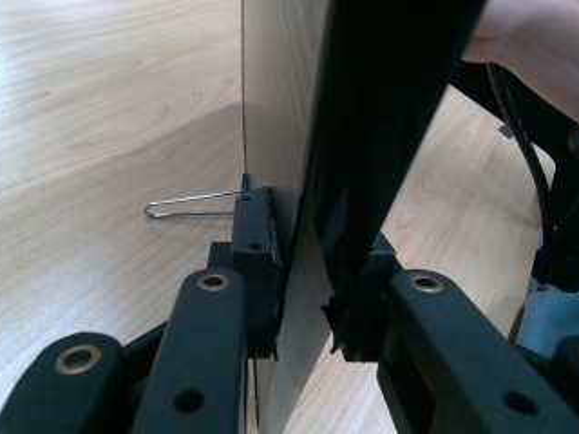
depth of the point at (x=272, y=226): 0.096m.
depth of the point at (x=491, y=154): 0.526m.
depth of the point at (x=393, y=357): 0.078m.
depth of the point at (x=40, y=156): 0.260m.
